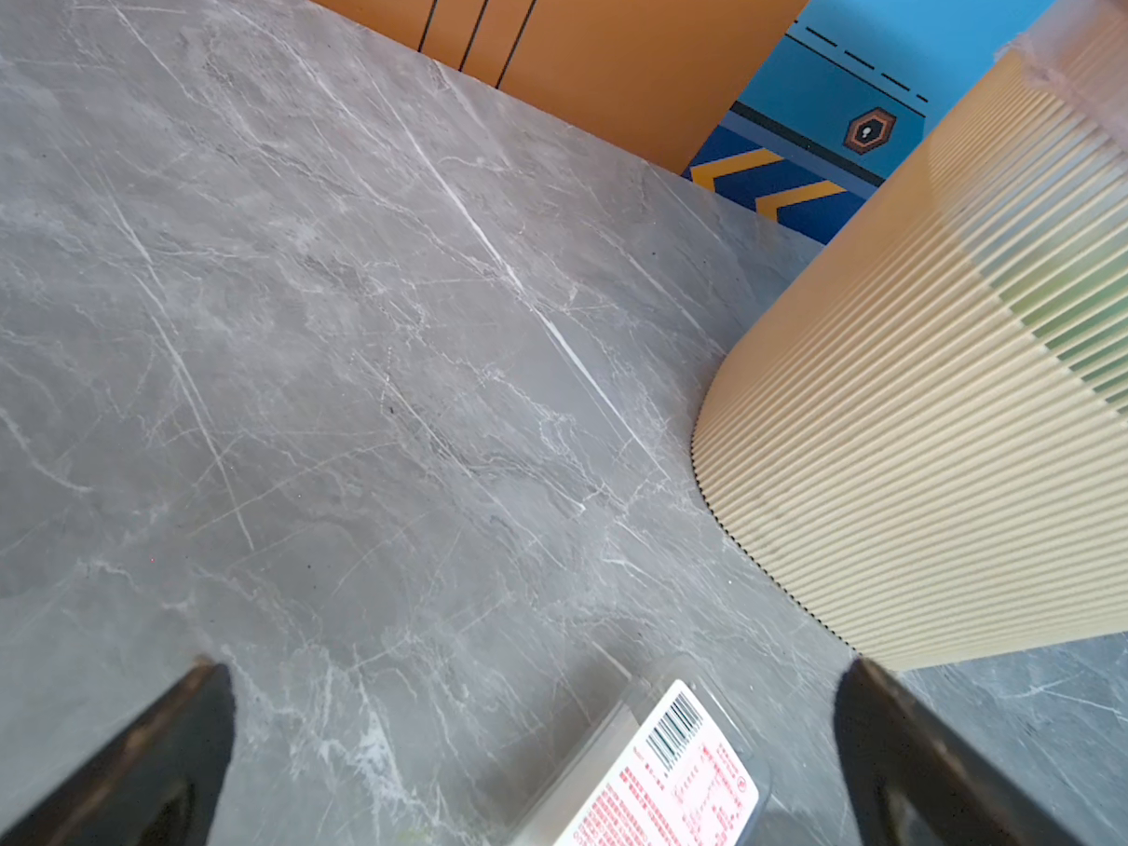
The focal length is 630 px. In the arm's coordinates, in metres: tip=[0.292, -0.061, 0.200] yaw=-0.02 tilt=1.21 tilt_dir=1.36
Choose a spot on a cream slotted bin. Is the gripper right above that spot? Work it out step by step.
Cream slotted bin: at (1083, 404)
Where the gripper would land: (296, 827)
Error right in the image ≈ 0.229 m
Error up in the image ≈ 0.113 m
Image right, in the arm's axes = (cos(yaw), sin(yaw)) = (cos(-0.02), sin(-0.02)) = (1.000, -0.020)
Image up, in the arm's axes = (-sin(yaw), cos(yaw)) = (0.020, 1.000)
Move = error right * image right + error up * image up = 0.229 * (1.000, -0.020) + 0.113 * (0.020, 1.000) = (0.231, 0.108) m
Target = tip + move = (0.292, -0.061) + (0.231, 0.108) = (0.523, 0.047) m
Length of the move = sqrt(0.231^2 + 0.108^2) = 0.255 m
Lined up (within 0.02 m)? 0.255 >= 0.02, so no
